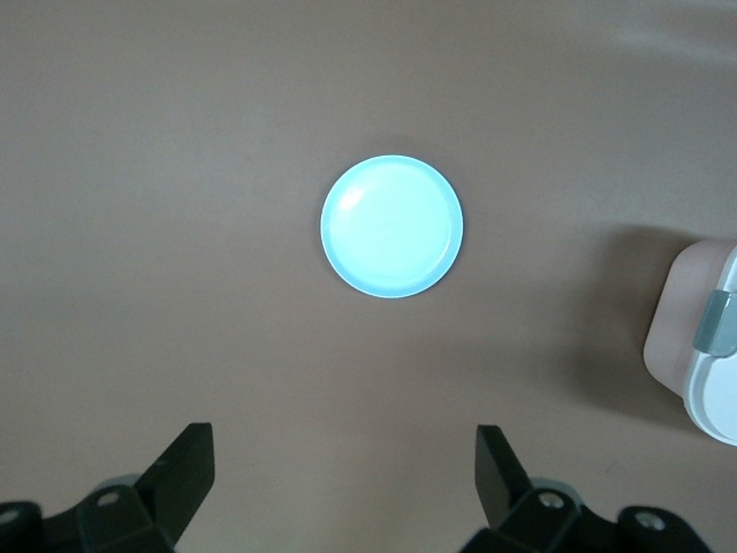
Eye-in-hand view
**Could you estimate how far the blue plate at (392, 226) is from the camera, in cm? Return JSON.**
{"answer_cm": 59.5}

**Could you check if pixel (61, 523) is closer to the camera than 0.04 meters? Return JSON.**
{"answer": false}

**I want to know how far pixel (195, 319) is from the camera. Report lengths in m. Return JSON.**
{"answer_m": 0.630}

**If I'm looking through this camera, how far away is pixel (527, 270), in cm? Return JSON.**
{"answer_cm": 60.0}

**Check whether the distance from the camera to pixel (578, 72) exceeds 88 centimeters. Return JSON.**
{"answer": false}

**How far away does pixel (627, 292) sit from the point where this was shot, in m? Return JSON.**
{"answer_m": 0.597}

